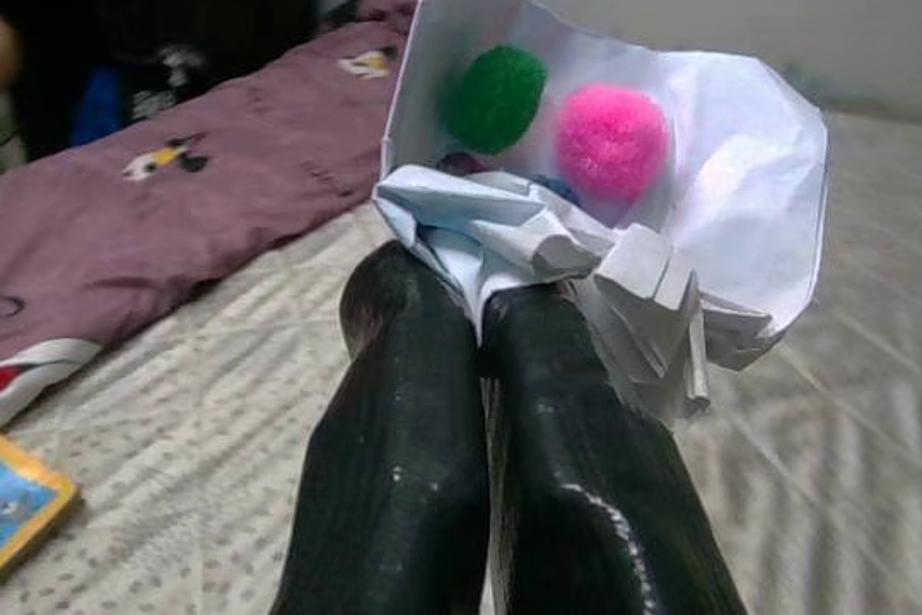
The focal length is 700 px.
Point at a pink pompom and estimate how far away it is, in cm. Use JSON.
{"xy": [610, 140], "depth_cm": 12.4}
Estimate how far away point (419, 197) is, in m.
0.089
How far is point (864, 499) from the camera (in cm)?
45.4
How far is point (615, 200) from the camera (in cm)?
12.4
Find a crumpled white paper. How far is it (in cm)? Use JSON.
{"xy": [683, 187], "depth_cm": 13.0}
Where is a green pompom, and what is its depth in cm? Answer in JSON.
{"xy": [494, 99], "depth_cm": 12.1}
